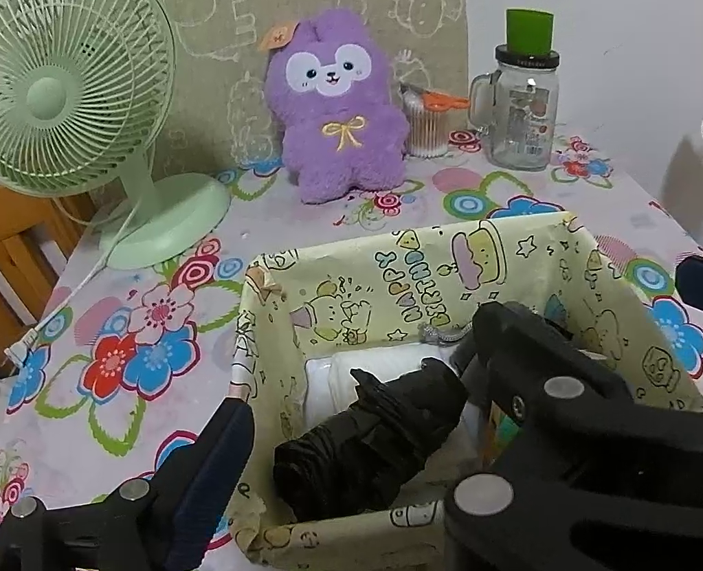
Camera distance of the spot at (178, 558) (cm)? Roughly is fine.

6 cm

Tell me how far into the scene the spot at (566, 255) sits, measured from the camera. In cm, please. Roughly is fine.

23 cm

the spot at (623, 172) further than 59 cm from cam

no

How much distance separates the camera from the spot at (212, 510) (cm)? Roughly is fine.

8 cm

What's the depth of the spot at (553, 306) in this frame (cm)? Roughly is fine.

25 cm

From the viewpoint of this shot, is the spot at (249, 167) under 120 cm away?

yes

